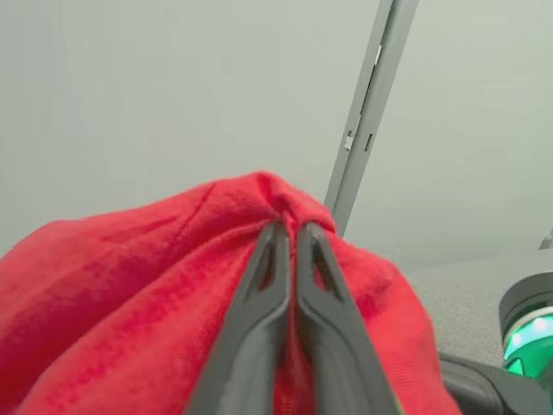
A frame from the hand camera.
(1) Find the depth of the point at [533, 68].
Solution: 97.4cm.
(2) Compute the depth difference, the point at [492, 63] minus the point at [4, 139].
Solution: 40.3cm.
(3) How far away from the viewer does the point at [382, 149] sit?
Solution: 83.4cm.
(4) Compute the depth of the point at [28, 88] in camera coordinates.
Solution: 48.2cm.
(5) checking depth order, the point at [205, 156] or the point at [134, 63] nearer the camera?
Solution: The point at [134, 63].
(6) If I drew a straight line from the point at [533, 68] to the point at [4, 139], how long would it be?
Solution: 103.1cm.
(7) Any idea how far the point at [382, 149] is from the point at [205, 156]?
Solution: 36.1cm.
